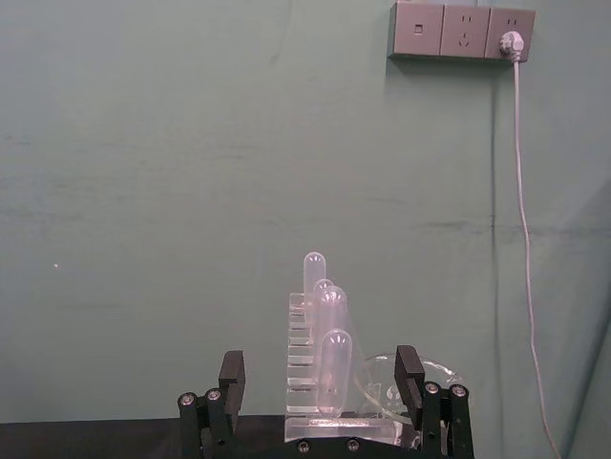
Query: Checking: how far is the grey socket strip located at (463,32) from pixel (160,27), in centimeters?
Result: That's roughly 53.2 cm.
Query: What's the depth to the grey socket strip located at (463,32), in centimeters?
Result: Somewhere near 66.2 cm.
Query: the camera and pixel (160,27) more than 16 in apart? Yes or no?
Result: yes
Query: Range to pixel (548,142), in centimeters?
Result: Maybe 75.3 cm.
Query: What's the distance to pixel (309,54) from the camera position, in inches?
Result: 26.8 in.
